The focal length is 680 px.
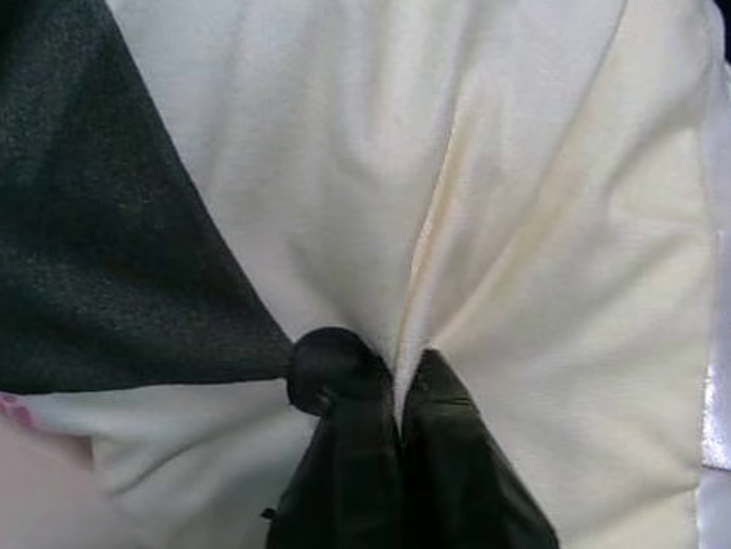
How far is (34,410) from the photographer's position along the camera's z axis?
0.350ft

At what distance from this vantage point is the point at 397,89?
0.321ft

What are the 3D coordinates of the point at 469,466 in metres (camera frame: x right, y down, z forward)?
(0.011, 0.021, 0.074)

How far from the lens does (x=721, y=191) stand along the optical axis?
12.9 centimetres

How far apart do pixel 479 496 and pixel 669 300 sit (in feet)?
0.223

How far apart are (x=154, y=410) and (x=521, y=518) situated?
0.197 ft

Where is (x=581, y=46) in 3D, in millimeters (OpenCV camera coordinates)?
(35, -37, 113)

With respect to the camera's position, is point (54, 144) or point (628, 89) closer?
point (54, 144)

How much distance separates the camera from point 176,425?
0.105 metres

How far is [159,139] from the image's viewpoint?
0.309 feet

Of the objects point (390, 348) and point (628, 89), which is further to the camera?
point (628, 89)

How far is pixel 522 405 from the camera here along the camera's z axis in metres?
0.114

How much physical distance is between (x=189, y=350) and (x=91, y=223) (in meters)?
0.023

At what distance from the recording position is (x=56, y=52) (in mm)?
93

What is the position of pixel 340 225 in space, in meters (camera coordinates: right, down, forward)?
(-0.004, -0.007, 0.097)

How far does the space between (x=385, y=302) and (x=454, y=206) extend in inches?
0.66

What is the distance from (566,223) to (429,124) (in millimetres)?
31

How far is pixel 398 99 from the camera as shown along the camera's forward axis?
0.098 metres

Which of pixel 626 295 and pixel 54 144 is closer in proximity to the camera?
pixel 54 144

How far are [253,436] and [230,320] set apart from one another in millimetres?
19

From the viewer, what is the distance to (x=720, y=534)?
0.399 feet
